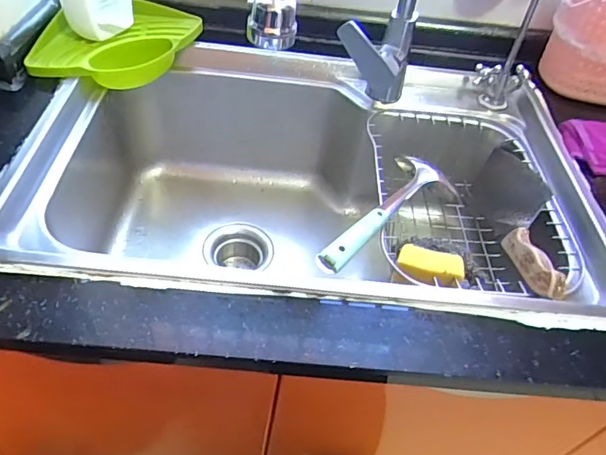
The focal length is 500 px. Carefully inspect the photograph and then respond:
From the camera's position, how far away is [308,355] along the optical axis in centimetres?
44.7

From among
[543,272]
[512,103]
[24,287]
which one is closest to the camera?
[24,287]

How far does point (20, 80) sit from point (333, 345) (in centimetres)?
55.1

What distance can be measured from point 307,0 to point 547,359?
2.093 ft

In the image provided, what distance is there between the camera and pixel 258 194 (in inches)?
35.58

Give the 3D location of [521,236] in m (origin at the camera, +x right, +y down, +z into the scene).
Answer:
(0.256, 0.011, 0.604)

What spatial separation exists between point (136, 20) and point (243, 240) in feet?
1.25

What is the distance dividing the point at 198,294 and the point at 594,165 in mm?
555

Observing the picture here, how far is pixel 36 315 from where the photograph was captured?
0.44m

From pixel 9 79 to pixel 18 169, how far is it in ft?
0.59

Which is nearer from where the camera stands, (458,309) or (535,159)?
(458,309)

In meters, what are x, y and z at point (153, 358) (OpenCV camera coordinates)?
(-0.131, 0.115, 0.439)

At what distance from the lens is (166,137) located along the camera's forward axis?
2.786 feet

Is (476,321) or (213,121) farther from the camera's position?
(213,121)

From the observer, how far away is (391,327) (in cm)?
47.4

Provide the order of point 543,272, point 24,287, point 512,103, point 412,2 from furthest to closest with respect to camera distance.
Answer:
point 512,103
point 412,2
point 543,272
point 24,287

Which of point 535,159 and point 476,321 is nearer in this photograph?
point 476,321

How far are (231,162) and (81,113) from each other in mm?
293

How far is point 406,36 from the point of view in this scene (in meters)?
0.70

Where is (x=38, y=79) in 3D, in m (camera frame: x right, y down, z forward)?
(-0.365, -0.203, 0.677)

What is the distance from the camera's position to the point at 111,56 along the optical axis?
2.275ft

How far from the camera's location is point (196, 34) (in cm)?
76.9

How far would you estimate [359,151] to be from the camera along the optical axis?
815mm
